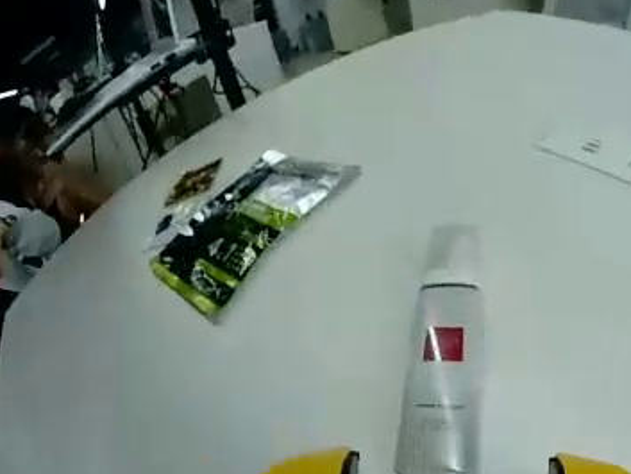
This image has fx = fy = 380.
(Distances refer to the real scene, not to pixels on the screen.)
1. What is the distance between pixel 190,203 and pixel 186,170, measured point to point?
97 mm.
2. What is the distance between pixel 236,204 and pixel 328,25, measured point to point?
3709 mm.
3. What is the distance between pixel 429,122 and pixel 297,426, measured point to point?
283 mm.
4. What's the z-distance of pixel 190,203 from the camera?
366 mm.
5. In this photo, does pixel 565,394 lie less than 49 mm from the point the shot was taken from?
No.
